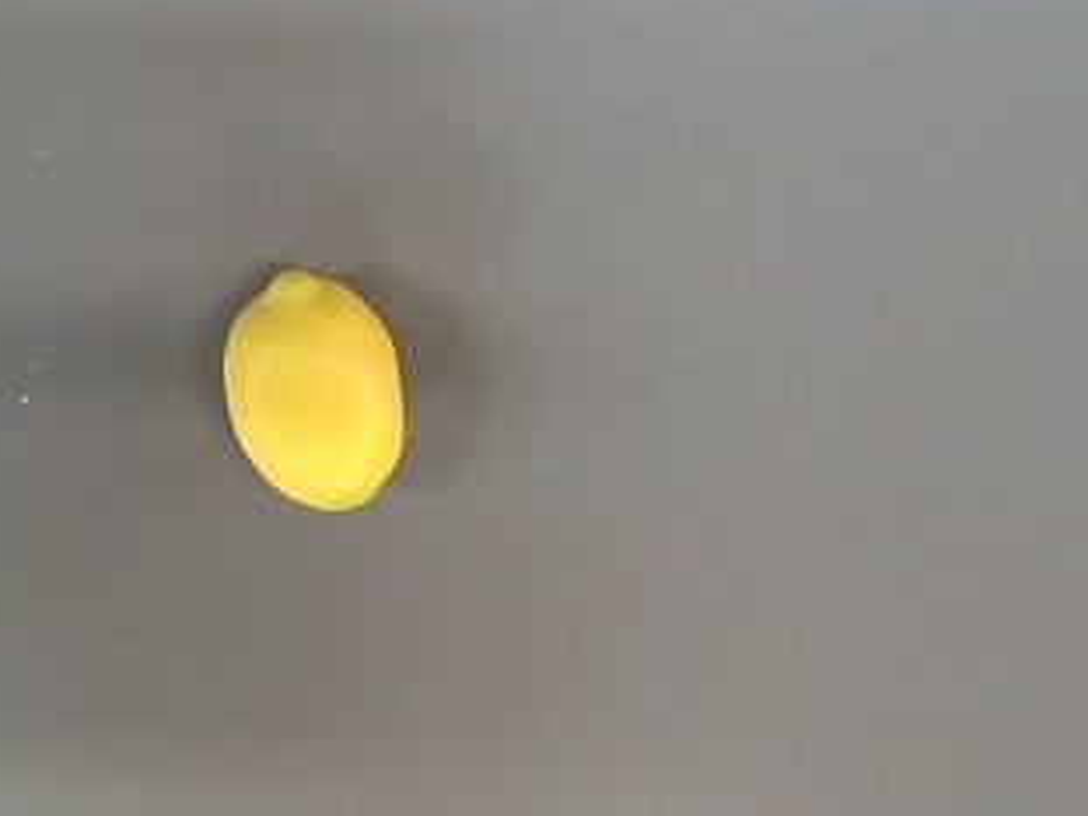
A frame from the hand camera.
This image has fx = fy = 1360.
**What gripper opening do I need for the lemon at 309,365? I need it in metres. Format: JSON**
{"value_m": 0.061}

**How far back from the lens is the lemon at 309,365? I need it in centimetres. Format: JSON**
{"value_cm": 46.9}

